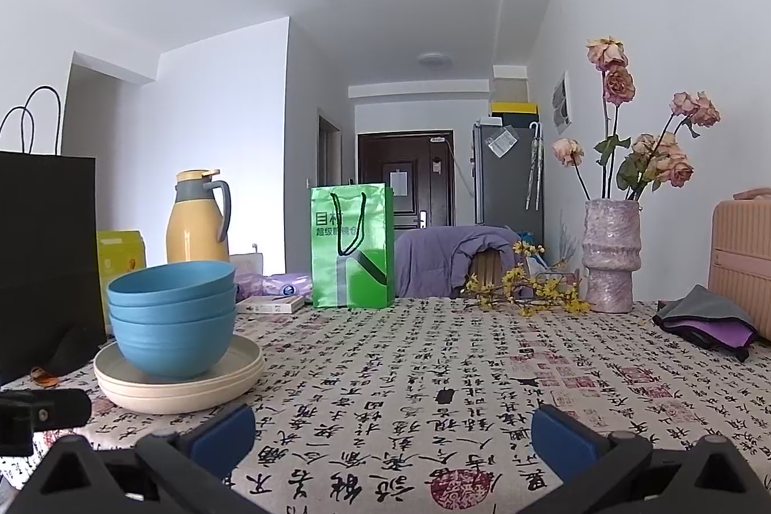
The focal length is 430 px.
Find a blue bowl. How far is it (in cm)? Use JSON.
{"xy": [175, 349], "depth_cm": 37.6}
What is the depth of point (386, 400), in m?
0.427
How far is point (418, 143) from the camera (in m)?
5.090
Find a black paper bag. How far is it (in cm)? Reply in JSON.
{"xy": [50, 284], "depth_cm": 49.8}
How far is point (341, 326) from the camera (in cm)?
76.6
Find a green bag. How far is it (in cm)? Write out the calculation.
Pixel: (350, 217)
Edges: (311, 247), (393, 245)
Size in pixels = √((393 - 311)² + (247 - 245)²) = 82 px
Physical size ≈ 18.5 cm
Depth = focal length × physical size / size in pixels = 430 × 18.5 / 82 = 97.0 cm
